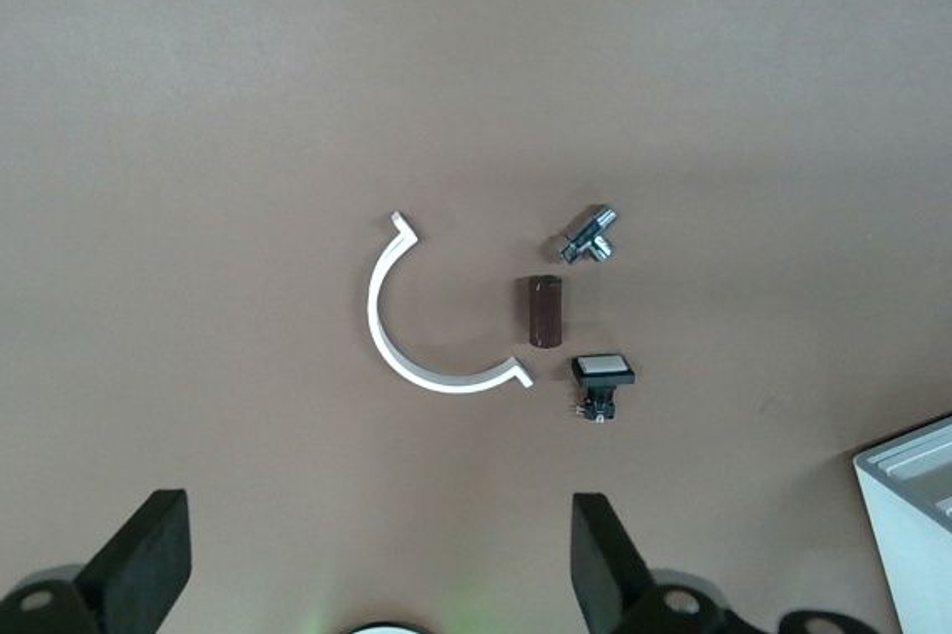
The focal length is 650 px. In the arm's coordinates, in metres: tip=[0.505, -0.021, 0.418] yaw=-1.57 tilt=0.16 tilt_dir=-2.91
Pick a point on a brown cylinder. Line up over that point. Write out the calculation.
Brown cylinder: at (543, 289)
Going straight down, the gripper lands at: (390, 242)
Error right in the image: about 0.133 m
Error up in the image: about -0.044 m
Image right, in the arm's axes = (cos(yaw), sin(yaw)) = (cos(-1.57), sin(-1.57)) = (0.001, -1.000)
Image up, in the arm's axes = (-sin(yaw), cos(yaw)) = (1.000, 0.001)
Move = error right * image right + error up * image up = 0.133 * (0.001, -1.000) + (-0.044) * (1.000, 0.001) = (-0.044, -0.133) m
Target = tip + move = (0.505, -0.021) + (-0.044, -0.133) = (0.461, -0.154) m
Length of the move = sqrt((-0.044)^2 + (-0.133)^2) = 0.140 m
Lined up before moving (within 0.02 m)? 0.140 >= 0.02, so no
